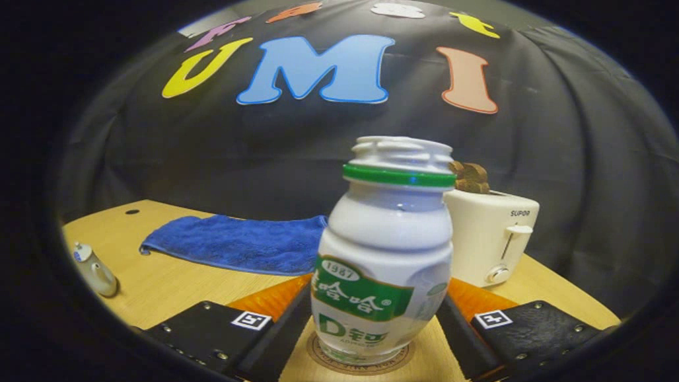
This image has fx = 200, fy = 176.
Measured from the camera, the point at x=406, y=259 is 0.067 metres away.
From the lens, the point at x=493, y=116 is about 0.335 metres away.
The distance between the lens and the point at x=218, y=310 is 0.065 metres.
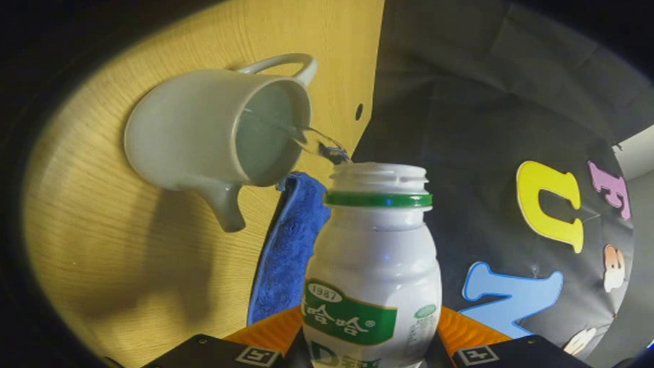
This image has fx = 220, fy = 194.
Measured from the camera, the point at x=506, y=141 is 0.503 metres away.
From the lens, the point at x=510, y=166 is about 0.481 metres away.
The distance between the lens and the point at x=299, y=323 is 0.093 metres.
